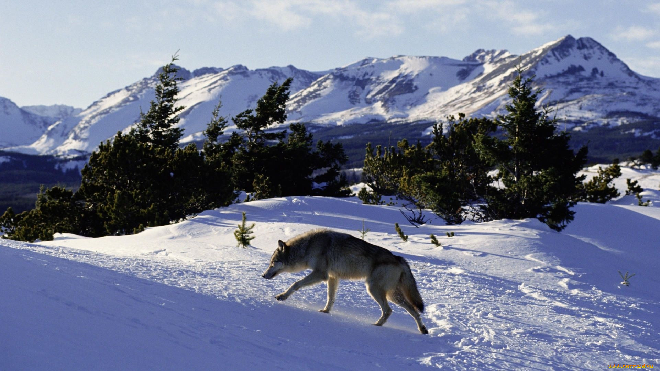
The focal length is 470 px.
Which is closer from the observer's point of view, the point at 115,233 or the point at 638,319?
the point at 638,319

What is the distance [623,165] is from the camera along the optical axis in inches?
2630

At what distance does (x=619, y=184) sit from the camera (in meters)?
42.8

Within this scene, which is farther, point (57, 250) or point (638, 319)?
point (57, 250)

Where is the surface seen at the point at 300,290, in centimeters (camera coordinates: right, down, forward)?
(-44, 157, 709)

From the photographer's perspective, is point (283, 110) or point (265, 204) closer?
point (265, 204)

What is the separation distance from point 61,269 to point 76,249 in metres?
4.45

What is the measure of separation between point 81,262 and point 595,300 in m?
7.95

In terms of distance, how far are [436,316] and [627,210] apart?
1754cm

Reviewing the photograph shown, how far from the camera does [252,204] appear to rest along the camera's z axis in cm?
1861

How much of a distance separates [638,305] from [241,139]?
2777 centimetres

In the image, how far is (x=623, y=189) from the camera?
40.5m

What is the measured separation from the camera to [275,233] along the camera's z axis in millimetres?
13461

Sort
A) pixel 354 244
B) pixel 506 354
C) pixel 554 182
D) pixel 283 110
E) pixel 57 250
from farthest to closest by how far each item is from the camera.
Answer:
pixel 283 110
pixel 554 182
pixel 57 250
pixel 354 244
pixel 506 354

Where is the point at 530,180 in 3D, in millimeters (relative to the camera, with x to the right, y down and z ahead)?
(6187, -143, 14625)

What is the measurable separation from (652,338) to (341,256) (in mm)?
3967

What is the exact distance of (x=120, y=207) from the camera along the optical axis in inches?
703

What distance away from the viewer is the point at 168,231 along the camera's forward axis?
14.1m

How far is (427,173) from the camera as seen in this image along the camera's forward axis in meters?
16.8

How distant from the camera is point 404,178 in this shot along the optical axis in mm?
23094

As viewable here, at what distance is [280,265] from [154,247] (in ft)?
20.3

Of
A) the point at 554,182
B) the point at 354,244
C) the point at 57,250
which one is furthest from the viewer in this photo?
the point at 554,182

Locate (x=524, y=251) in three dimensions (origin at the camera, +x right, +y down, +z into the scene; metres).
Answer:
(4.50, 1.53, 10.98)
